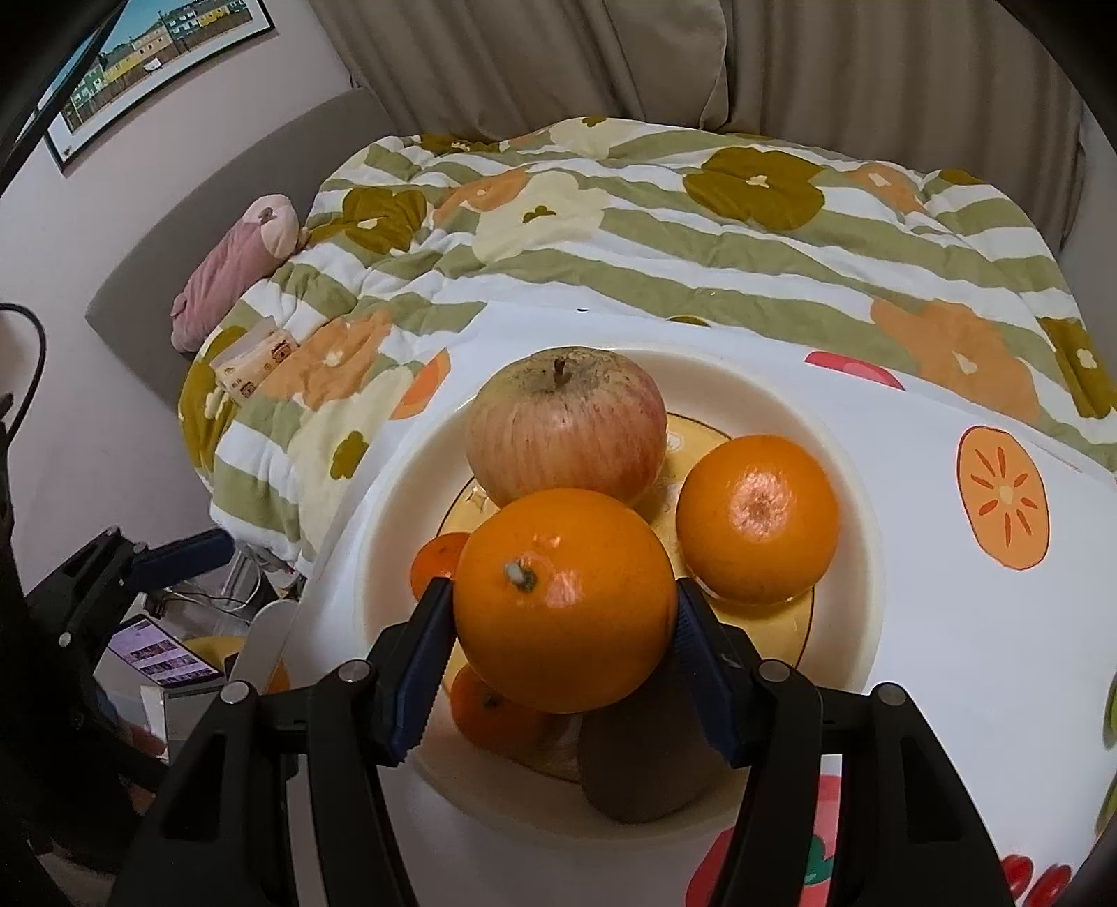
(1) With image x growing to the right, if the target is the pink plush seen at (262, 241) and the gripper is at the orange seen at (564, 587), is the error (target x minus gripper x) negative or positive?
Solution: negative
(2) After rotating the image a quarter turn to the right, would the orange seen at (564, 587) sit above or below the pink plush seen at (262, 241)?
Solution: below
